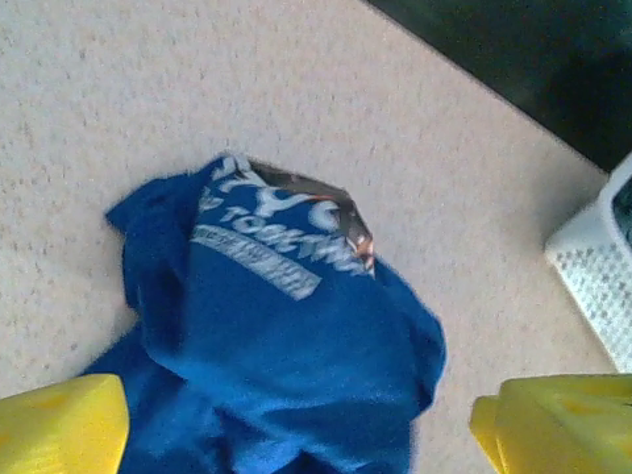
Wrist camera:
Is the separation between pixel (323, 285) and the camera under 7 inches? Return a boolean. False
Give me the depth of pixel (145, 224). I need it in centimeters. 34.5 centimeters
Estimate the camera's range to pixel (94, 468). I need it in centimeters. 8.3 centimeters
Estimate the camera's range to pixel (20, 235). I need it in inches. 12.7 inches
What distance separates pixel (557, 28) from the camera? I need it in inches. 21.3 inches
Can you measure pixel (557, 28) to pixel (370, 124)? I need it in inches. 9.2 inches
